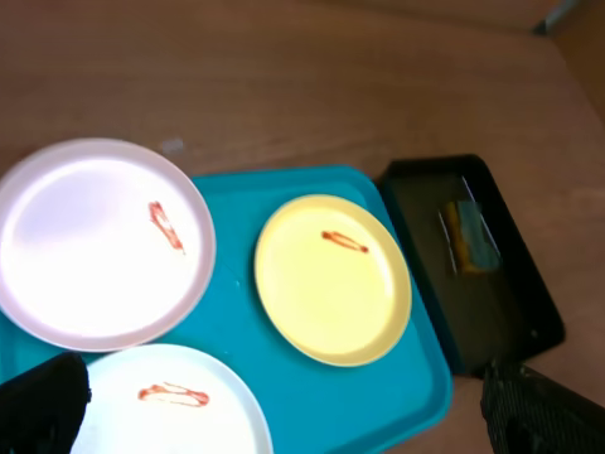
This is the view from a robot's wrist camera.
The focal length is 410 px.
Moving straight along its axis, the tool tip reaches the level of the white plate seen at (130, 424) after 15.2 centimetres.
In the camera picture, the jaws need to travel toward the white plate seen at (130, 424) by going down.
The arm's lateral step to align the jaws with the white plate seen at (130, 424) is 12.4 centimetres left.
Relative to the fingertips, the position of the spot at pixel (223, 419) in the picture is lower.
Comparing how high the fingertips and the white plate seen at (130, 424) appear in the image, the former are higher.
